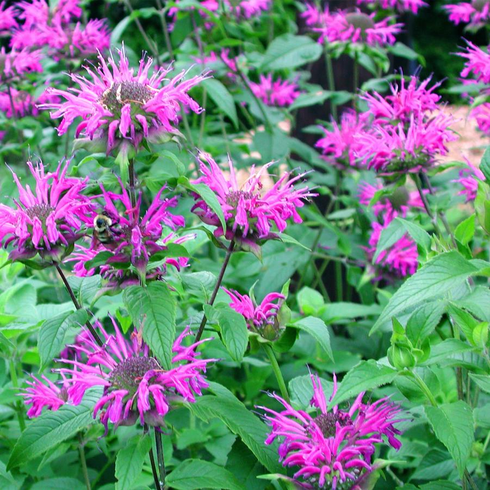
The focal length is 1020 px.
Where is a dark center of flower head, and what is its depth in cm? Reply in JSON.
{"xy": [125, 94], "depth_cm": 43.2}
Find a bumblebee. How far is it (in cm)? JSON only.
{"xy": [105, 228], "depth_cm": 42.4}
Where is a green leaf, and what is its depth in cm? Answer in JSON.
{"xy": [428, 285], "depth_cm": 41.1}
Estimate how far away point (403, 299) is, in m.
0.41
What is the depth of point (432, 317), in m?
0.43
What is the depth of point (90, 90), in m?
0.45
